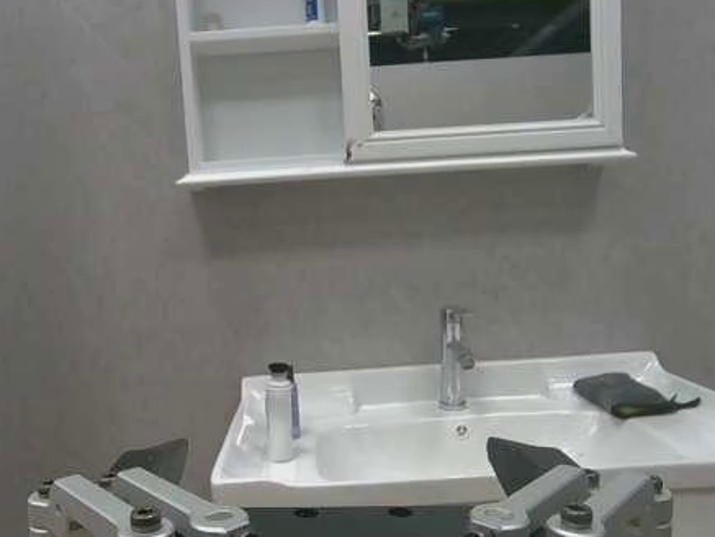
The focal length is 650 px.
viewer distance to the cleanser located at column 278, row 418: 0.93 m
the towel located at column 622, row 392 z-depth: 1.12 m
the towel located at column 622, row 392 → the cleanser located at column 278, row 418 length: 0.60 m
the spot at column 658, row 13 range from camera: 1.22 m
d(the spot at column 452, row 259, the spot at column 638, row 17): 0.54 m
distance the spot at column 211, row 7 to the spot at column 46, row 388: 0.77 m
the spot at column 211, row 7 camera depth: 1.15 m
